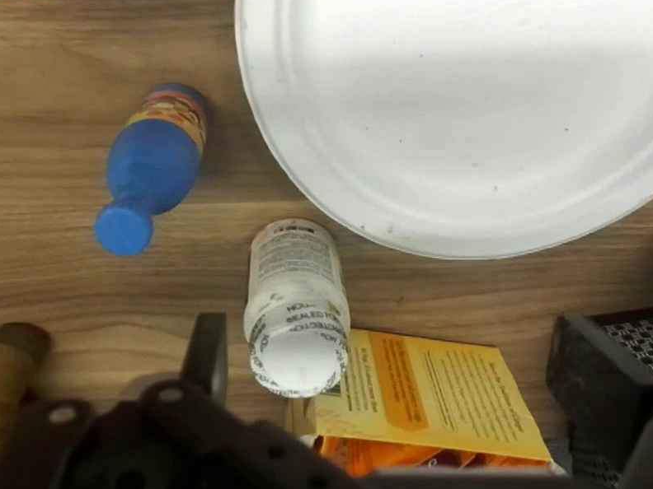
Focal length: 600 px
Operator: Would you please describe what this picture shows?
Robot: The picture looks down past dark gripper parts at a white plate, a blue bottle-shaped object, a white bottle with a seal around its cap, and a yellow and orange package.
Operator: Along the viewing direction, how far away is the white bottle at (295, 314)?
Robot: 23.5 centimeters, roughly.
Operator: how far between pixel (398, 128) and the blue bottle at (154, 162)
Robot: I'd say 12.6 centimeters.
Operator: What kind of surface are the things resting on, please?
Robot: They are resting on a brown surface with a wood-grain pattern.
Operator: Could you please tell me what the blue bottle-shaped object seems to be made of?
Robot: It looks like painted wood or matte plastic.
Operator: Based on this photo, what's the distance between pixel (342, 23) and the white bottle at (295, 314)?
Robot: Around 12.4 centimeters, point to point.
